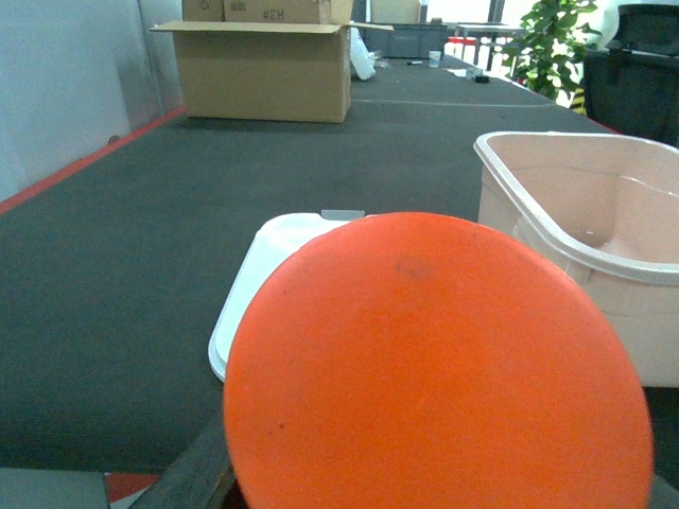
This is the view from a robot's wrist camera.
> How far back is the box seen at (593, 232) relative to point (104, 306), as seen by the camera?
around 0.112 meters
> Pick the farther one: the orange capacitor seen at (434, 371) or point (184, 400).
point (184, 400)
> What depth does the camera see point (176, 116) at?
around 1.261 meters
> Which sits closer to the camera, point (81, 414) or point (342, 100), in this frame?
point (81, 414)
> Let me know the depth of point (227, 204).
around 0.715 meters
> What's the distance from my viewpoint to point (53, 436)?
around 0.342 meters
